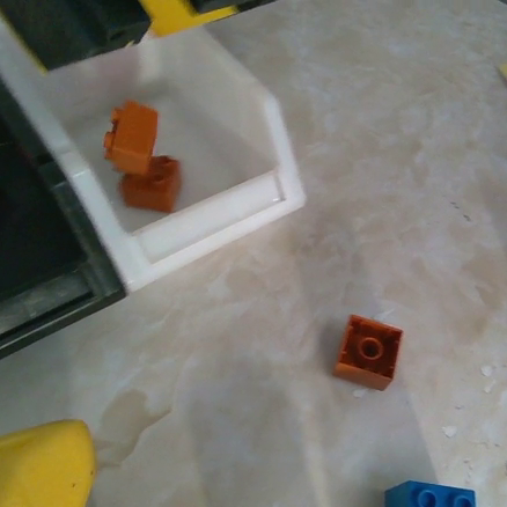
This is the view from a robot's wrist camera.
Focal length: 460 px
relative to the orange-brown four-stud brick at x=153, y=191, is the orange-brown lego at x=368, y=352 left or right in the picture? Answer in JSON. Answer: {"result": "right"}
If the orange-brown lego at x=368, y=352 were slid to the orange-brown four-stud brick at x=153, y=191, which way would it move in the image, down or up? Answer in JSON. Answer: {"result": "up"}
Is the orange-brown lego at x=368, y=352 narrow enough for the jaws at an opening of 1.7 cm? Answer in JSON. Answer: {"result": false}
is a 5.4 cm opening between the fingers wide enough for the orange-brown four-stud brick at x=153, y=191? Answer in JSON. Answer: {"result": true}
